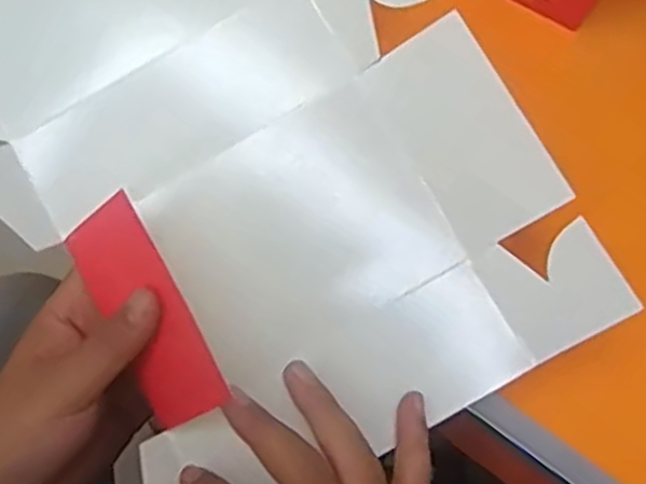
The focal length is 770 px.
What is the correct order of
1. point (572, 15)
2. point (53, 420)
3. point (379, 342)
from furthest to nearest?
point (572, 15) > point (379, 342) > point (53, 420)

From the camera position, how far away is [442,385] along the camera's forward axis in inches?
14.80

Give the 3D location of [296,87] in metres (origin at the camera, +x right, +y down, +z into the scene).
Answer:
(-0.014, -0.079, 0.394)

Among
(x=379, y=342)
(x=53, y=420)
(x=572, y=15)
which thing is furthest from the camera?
(x=572, y=15)

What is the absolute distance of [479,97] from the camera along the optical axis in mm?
386

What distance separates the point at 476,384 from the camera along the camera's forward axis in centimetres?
37.5

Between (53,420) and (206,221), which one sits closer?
(53,420)

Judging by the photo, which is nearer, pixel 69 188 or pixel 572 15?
pixel 69 188

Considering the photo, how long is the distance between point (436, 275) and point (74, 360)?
0.177 m

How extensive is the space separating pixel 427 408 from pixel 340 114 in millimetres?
150

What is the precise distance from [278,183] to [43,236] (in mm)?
122

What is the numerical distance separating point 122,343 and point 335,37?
7.31 inches

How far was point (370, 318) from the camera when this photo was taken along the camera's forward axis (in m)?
0.383

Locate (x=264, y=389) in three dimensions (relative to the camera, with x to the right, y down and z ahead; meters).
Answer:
(-0.029, 0.072, 0.379)

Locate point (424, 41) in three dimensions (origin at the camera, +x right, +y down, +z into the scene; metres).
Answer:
(0.050, -0.100, 0.387)

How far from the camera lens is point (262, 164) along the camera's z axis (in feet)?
1.288

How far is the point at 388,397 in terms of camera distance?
0.375 m

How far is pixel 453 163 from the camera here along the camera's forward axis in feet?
1.269

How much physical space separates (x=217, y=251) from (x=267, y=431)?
0.096 m

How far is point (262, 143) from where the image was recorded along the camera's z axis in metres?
0.393

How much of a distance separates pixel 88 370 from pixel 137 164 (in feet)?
0.359

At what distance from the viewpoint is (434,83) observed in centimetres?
38.8
